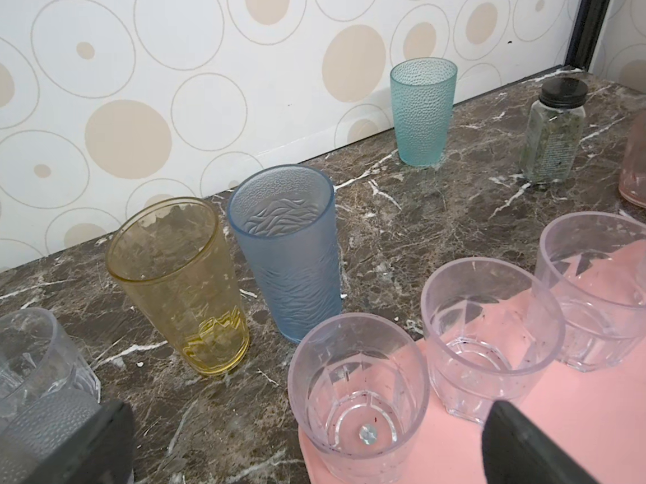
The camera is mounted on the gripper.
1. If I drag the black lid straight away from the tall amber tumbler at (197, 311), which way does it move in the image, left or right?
right
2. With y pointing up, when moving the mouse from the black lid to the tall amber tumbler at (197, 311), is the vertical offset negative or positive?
negative
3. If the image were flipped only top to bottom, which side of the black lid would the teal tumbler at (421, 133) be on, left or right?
left
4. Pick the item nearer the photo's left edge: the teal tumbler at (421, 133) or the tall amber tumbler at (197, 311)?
the tall amber tumbler
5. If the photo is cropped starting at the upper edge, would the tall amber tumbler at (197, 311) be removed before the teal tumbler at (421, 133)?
no
